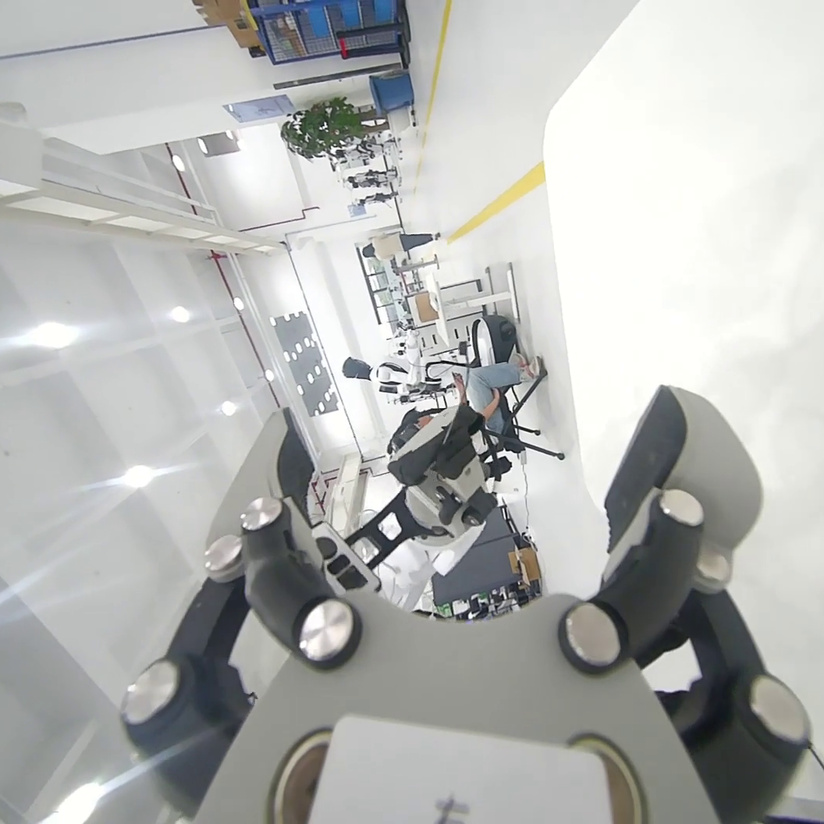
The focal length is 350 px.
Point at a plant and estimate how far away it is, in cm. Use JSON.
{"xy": [320, 129], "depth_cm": 450.7}
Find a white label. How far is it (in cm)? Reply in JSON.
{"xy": [386, 771], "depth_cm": 4.3}
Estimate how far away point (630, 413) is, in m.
0.423
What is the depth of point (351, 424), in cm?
702.8
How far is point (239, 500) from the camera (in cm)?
8.7
